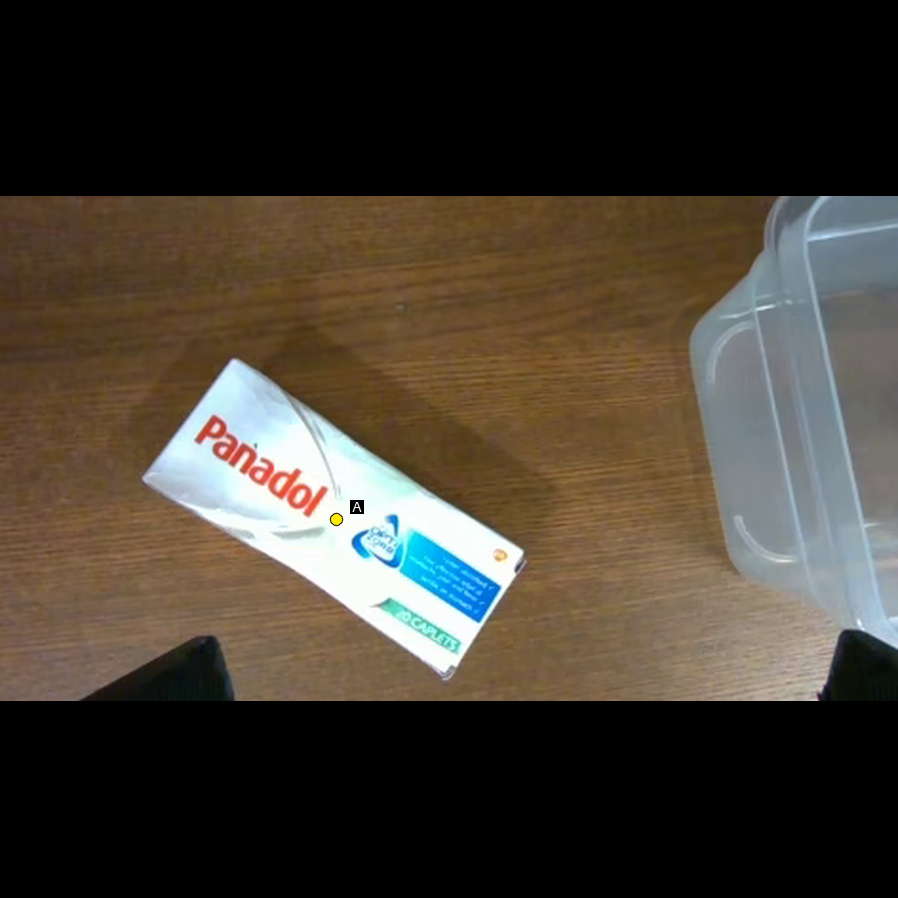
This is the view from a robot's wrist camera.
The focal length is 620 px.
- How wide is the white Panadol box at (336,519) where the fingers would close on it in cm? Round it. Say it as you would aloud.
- five centimetres
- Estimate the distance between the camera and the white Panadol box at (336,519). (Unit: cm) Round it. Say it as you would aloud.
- twenty centimetres
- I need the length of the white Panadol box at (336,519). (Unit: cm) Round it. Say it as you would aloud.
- twelve centimetres
